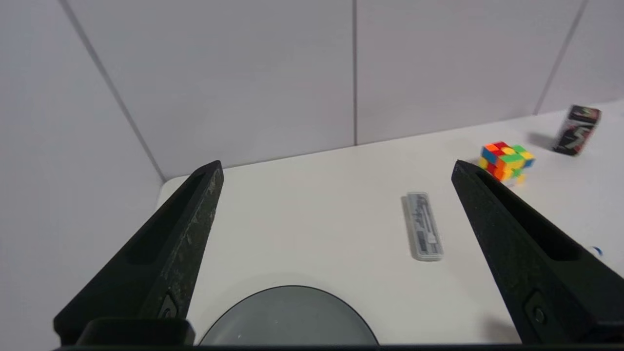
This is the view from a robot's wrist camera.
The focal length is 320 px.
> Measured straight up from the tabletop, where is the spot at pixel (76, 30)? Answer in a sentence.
It's 29.4 cm up.
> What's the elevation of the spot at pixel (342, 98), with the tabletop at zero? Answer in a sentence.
Its height is 11.1 cm.
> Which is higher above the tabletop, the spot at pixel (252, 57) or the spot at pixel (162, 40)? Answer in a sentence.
The spot at pixel (162, 40) is higher.
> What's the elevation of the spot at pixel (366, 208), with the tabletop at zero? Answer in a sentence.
It's 0.0 cm up.
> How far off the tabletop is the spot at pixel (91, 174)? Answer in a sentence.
Its height is 15.1 cm.
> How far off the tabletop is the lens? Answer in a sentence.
It's 40.6 cm up.
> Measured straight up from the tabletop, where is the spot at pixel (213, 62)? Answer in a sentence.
It's 21.7 cm up.
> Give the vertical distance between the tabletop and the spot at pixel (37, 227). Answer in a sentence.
It's 17.2 cm up.
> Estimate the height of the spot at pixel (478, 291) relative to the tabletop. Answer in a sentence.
It's 0.0 cm up.
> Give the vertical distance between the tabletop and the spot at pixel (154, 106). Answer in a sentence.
Its height is 16.1 cm.
